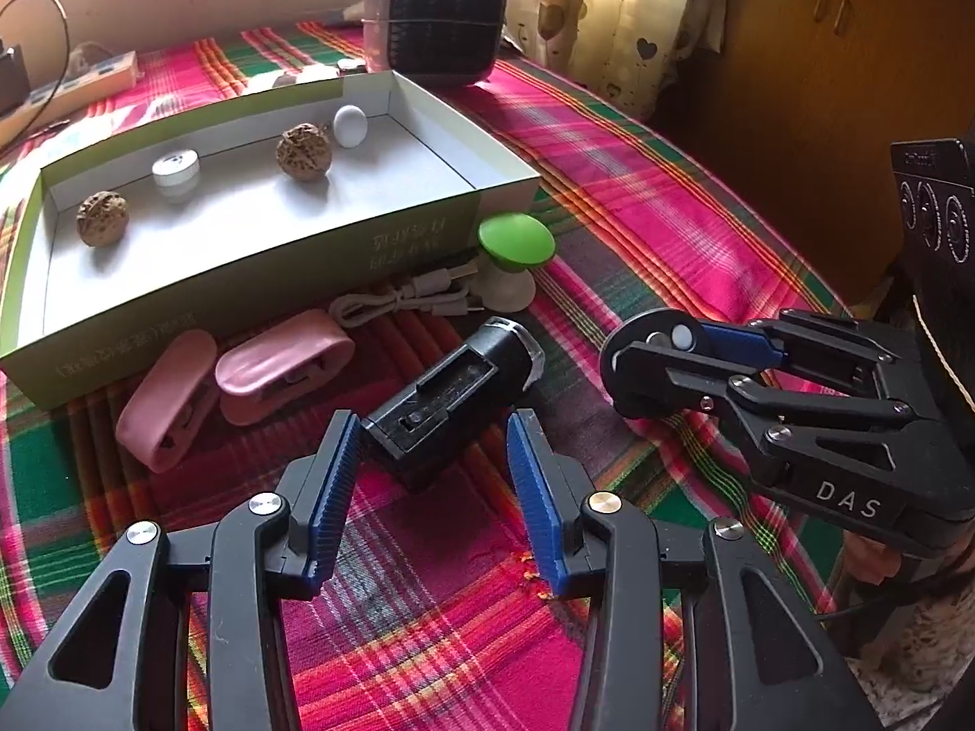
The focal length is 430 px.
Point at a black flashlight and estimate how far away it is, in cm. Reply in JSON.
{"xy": [456, 396], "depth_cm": 12.8}
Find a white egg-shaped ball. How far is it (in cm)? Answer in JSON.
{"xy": [350, 125], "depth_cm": 23.2}
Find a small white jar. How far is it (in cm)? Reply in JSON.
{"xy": [176, 174], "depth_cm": 18.6}
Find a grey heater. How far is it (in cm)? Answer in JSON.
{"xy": [435, 14], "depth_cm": 27.4}
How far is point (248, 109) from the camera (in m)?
0.22
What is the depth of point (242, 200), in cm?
20.2
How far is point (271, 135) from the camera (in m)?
0.24
